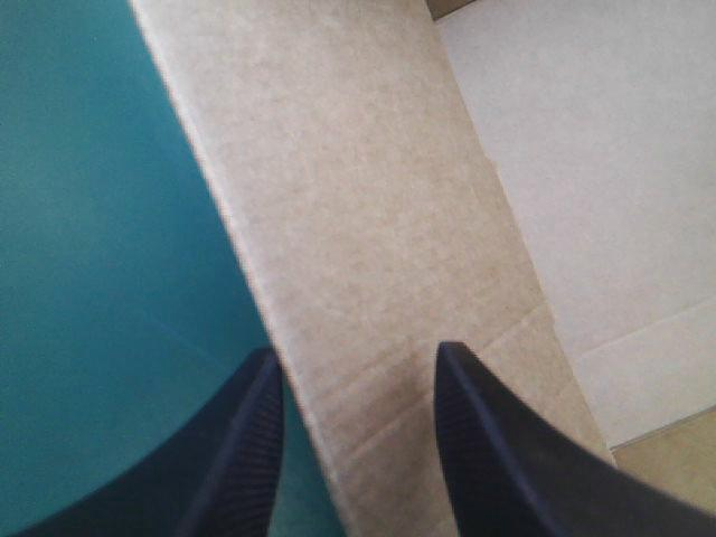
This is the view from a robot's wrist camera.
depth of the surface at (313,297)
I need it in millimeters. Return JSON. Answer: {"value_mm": 116}
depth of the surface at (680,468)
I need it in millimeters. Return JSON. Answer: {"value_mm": 199}
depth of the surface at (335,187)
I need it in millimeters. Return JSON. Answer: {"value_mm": 132}
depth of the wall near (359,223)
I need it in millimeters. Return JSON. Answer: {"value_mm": 134}
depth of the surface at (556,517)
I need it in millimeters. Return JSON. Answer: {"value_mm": 60}
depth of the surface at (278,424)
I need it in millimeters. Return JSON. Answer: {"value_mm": 110}
